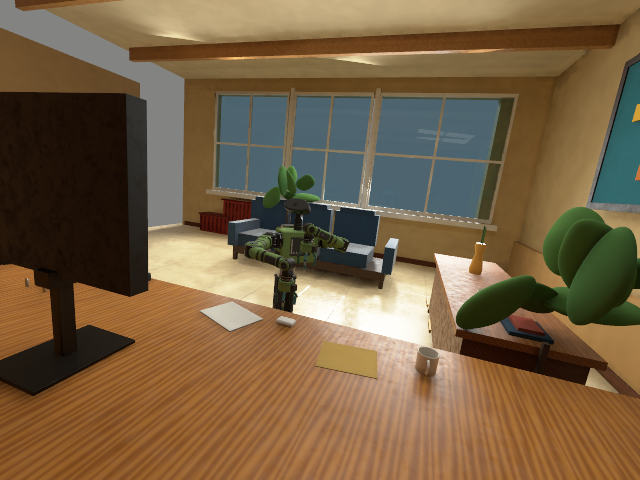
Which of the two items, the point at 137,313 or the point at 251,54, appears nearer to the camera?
the point at 137,313

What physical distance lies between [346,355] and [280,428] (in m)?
0.492

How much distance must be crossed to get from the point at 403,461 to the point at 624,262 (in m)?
1.108

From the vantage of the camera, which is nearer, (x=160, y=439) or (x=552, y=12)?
(x=160, y=439)

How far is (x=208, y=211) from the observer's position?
8.382 m

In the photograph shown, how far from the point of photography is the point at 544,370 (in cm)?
168.6

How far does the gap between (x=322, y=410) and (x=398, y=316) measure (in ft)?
10.062

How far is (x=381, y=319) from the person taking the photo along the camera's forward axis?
371.5cm

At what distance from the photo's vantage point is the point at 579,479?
2.766 ft

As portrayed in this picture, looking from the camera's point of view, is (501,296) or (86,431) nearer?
(86,431)

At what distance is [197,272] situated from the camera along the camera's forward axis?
186.20 inches

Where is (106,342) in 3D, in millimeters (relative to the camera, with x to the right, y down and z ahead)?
(-896, 430, 1226)

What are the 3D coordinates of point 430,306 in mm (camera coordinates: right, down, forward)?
(1485, 893, 3926)

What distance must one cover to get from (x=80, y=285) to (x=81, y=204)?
45.78 inches

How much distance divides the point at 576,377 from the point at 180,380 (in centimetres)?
205.0

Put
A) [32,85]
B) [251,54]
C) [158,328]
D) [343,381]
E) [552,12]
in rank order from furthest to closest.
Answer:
[32,85] → [251,54] → [552,12] → [158,328] → [343,381]

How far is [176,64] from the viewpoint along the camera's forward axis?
696.0cm

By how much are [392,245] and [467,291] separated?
94.54 inches

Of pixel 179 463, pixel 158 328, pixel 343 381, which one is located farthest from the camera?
pixel 158 328

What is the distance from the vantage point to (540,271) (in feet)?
15.392

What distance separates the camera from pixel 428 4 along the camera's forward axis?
380.5 centimetres

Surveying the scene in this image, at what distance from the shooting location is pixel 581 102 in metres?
4.459

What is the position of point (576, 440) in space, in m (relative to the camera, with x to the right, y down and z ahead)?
(0.865, 0.676, 0.985)
